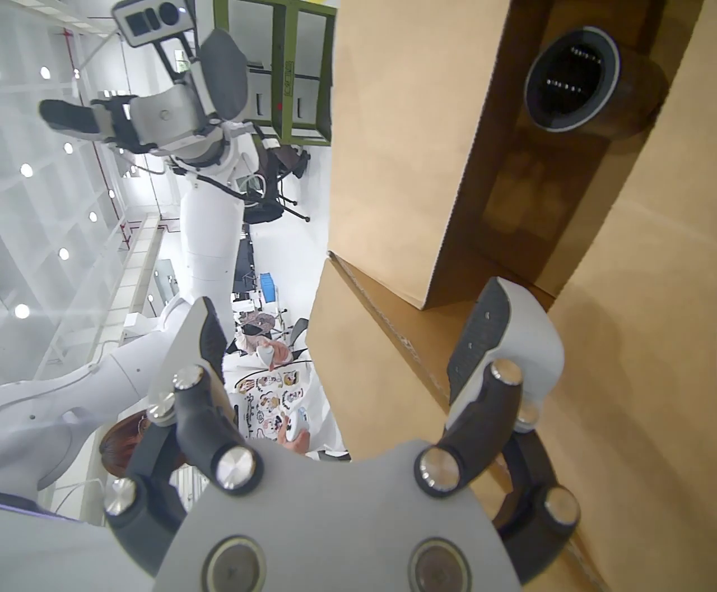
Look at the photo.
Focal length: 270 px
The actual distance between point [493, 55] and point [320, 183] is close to 233.6 centimetres.
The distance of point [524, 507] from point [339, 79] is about 24.2 centimetres.
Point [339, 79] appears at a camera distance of 18.6 centimetres.
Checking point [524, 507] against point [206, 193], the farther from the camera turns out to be point [206, 193].
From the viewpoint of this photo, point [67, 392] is 33.1 centimetres away.
